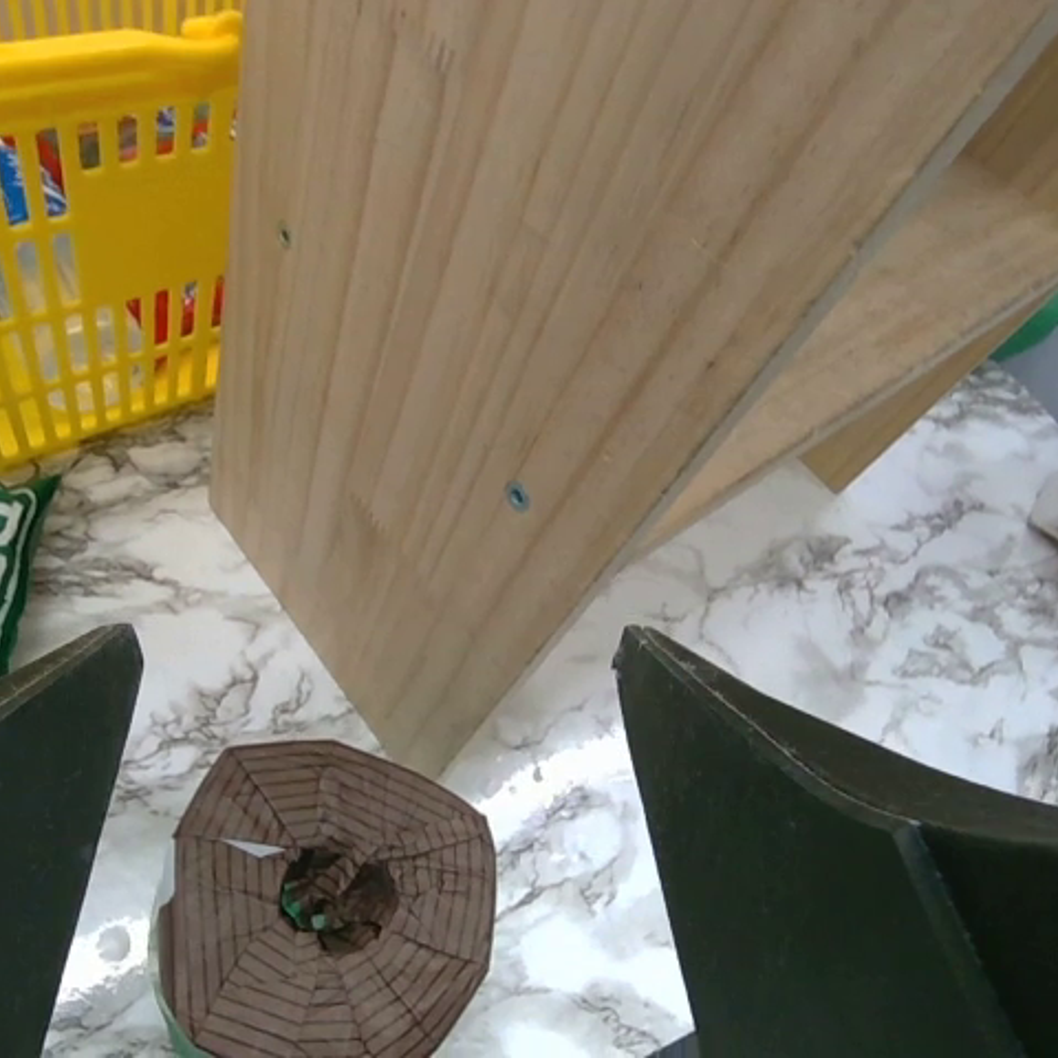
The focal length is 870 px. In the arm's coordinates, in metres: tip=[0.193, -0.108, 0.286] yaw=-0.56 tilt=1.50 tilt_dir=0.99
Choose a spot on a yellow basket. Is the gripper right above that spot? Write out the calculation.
Yellow basket: pixel (49, 325)
Where the gripper would land: (278, 885)
Gap right in the picture ~ -0.123 m
Gap up in the picture ~ 0.230 m
Picture right, in the arm's axes = (cos(yaw), sin(yaw)) = (cos(-0.56), sin(-0.56)) = (0.847, -0.531)
Picture up, in the arm's axes = (-sin(yaw), cos(yaw)) = (0.531, 0.847)
Move = gap right * picture right + gap up * picture up = -0.123 * (0.847, -0.531) + 0.230 * (0.531, 0.847) = (0.018, 0.260) m
Goal = tip + move = (0.193, -0.108) + (0.018, 0.260) = (0.211, 0.152) m
Length of the move = sqrt(0.018**2 + 0.260**2) = 0.261 m
Lined up (within 0.02 m)? 0.261 >= 0.02, so no
